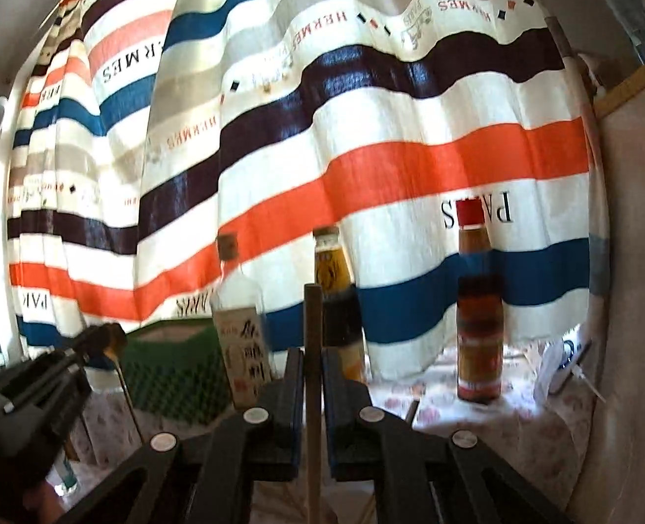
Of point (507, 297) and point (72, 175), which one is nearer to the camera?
point (507, 297)

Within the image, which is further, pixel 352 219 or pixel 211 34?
pixel 211 34

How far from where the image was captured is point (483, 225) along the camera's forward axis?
1.051ft

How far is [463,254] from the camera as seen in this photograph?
33.7 cm

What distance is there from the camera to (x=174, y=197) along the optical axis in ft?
1.361

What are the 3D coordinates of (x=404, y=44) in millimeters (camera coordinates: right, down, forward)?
(118, -308, 333)

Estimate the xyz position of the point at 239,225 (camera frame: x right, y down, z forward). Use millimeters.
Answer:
(-112, -51, 397)

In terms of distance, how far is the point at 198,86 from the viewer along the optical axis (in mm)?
398

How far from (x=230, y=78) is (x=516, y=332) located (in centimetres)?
50.5

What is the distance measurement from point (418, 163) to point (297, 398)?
29.8cm

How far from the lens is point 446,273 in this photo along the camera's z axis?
13.34 inches

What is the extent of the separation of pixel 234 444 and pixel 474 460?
0.059 metres

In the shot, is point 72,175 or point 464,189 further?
point 72,175

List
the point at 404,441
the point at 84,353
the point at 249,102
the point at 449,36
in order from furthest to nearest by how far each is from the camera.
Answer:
1. the point at 249,102
2. the point at 449,36
3. the point at 84,353
4. the point at 404,441

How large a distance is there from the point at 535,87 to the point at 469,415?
406 mm

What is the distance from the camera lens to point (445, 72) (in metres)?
0.299

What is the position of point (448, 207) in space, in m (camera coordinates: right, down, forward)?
(0.159, -0.070, 0.356)

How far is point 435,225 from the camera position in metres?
0.329

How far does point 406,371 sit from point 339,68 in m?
0.341

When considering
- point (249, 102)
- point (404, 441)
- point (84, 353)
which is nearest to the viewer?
point (404, 441)

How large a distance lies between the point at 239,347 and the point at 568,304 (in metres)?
0.425

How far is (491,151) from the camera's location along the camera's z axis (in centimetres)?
28.1

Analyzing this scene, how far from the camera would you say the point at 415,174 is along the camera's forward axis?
306 millimetres
